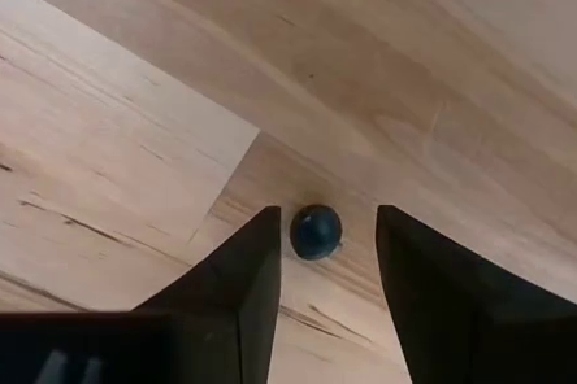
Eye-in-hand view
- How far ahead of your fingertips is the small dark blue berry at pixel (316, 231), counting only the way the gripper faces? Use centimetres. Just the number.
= 0.7
